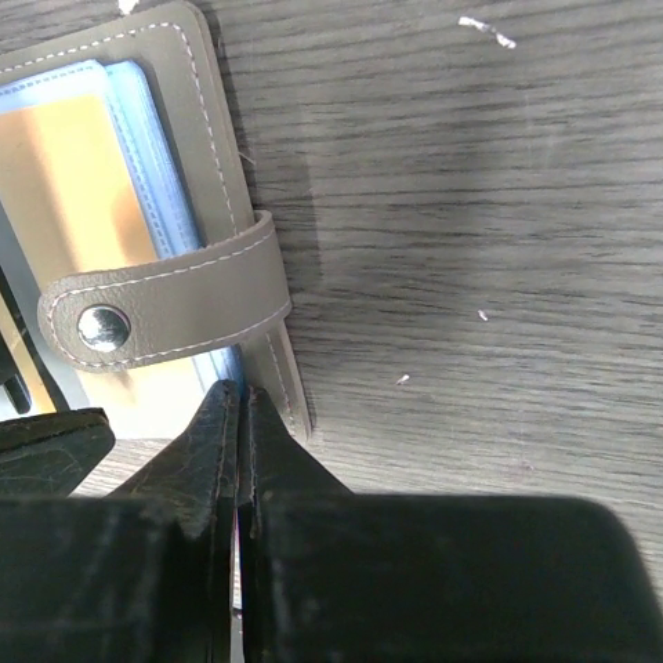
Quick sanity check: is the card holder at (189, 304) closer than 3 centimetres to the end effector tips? No.
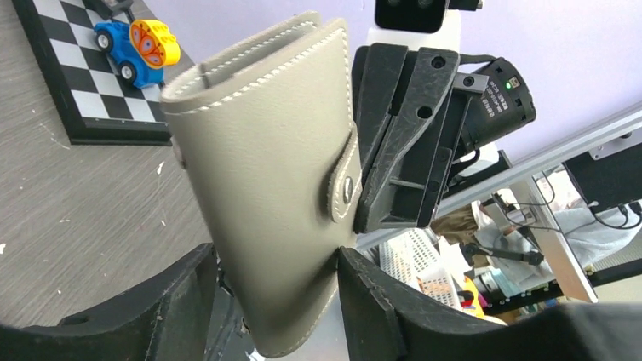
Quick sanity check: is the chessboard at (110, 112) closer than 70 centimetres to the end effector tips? Yes.
